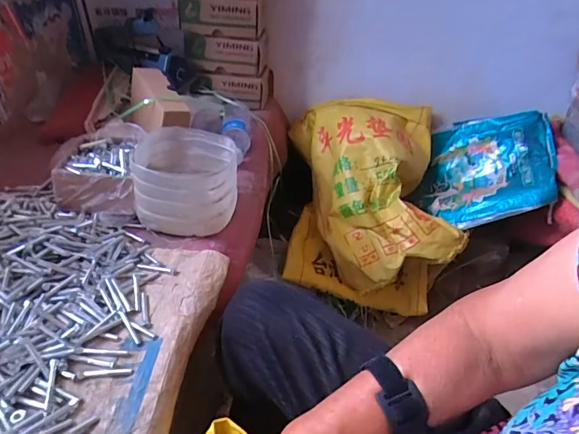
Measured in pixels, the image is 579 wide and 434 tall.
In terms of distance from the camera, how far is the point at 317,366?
0.476 metres

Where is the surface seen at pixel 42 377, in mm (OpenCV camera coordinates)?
(-266, 173, 453)

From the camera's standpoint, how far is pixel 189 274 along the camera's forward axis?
59.0cm

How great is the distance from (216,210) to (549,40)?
1.061 metres

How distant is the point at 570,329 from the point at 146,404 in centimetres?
39.0

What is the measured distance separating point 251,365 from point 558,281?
0.344 meters

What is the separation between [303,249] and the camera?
3.462 feet

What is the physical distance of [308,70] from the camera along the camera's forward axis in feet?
3.821

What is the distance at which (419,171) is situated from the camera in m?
1.074

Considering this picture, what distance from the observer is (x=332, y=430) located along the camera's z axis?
1.128 ft

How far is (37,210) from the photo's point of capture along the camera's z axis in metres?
0.628

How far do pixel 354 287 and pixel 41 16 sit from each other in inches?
37.74

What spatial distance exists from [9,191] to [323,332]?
58.7 cm

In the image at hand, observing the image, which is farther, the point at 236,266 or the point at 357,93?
the point at 357,93

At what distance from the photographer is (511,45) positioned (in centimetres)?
115.2

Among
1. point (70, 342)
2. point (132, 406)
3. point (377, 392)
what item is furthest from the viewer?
point (70, 342)

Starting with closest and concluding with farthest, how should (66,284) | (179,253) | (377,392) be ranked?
(377,392), (66,284), (179,253)

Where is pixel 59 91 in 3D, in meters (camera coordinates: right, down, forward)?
(-0.538, -0.295, 0.984)

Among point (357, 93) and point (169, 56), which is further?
point (357, 93)

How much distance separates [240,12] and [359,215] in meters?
0.523

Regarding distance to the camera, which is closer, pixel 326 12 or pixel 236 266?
pixel 236 266

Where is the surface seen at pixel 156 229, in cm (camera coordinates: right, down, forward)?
(-20.7, 1.9, 65.4)

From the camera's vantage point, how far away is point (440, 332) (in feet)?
1.244
